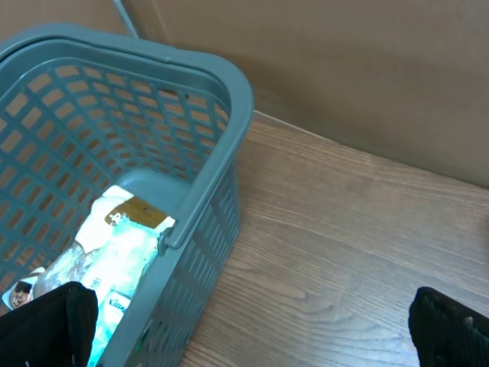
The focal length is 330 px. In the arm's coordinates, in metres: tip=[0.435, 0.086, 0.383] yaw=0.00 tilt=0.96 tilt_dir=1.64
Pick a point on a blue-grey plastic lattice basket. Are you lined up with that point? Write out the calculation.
Blue-grey plastic lattice basket: pixel (89, 110)
Where the gripper would land if lowered straight down: (275, 351)
Offset right in the image ≈ -0.233 m
Offset up in the image ≈ 0.276 m
Image right, in the arm's axes = (cos(yaw), sin(yaw)) = (cos(0.00), sin(0.00)) = (1.000, 0.000)
Image up, in the arm's axes = (-sin(yaw), cos(yaw)) = (0.000, 1.000)
Move = offset right × image right + offset up × image up = -0.233 × (1.000, 0.000) + 0.276 × (0.000, 1.000) = (-0.233, 0.276) m
Goal = tip + move = (0.435, 0.086) + (-0.233, 0.276) = (0.202, 0.362) m
Length of the move = √((-0.233)² + 0.276²) = 0.361 m
Lined up (within 0.02 m)? 0.361 ≥ 0.02, so no
